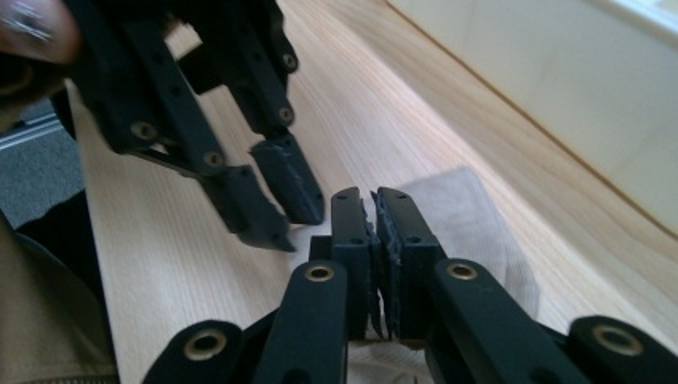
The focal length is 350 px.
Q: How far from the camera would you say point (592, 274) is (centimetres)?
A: 15.5
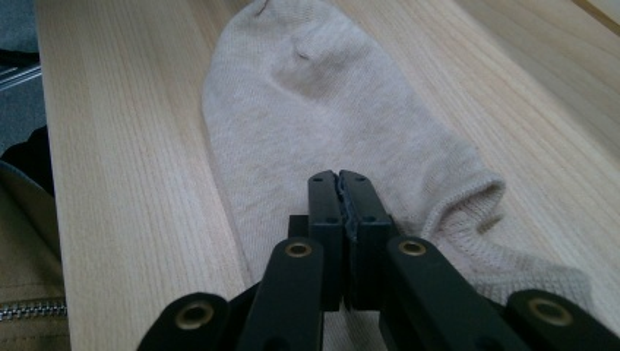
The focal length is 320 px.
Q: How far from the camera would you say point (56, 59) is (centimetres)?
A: 16.5
